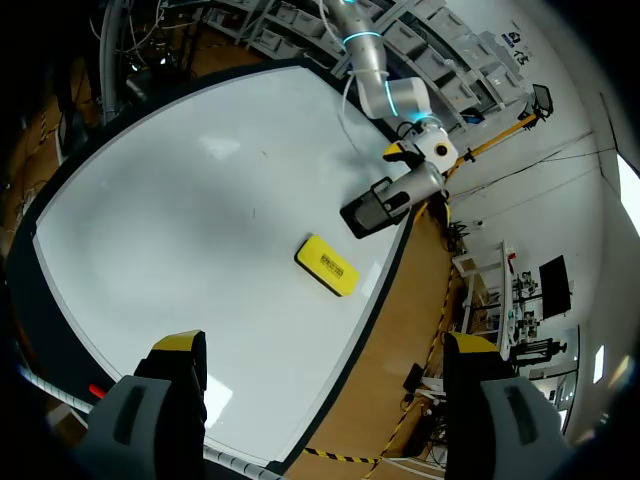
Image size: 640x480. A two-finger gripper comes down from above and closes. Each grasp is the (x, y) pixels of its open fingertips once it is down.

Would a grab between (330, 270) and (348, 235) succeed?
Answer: No

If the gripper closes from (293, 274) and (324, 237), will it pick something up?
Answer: Yes

